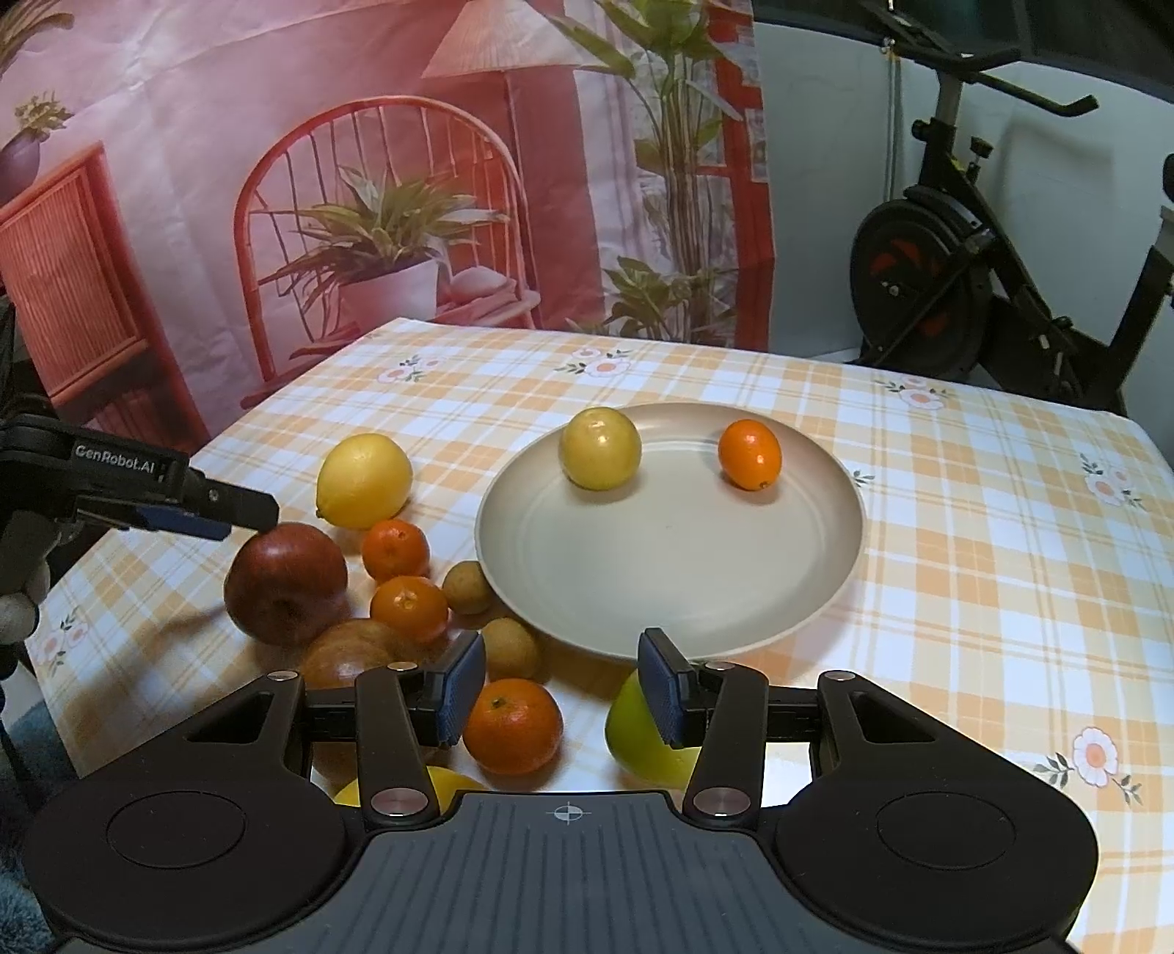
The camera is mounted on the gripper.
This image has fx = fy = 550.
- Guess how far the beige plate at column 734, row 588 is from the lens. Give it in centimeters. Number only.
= 24.8
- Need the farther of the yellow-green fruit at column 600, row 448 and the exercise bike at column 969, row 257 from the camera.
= exercise bike
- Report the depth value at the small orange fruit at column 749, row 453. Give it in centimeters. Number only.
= 28.3
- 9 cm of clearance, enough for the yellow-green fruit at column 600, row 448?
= yep
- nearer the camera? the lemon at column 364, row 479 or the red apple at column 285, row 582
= red apple
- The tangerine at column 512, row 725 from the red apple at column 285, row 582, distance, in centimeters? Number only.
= 12.6
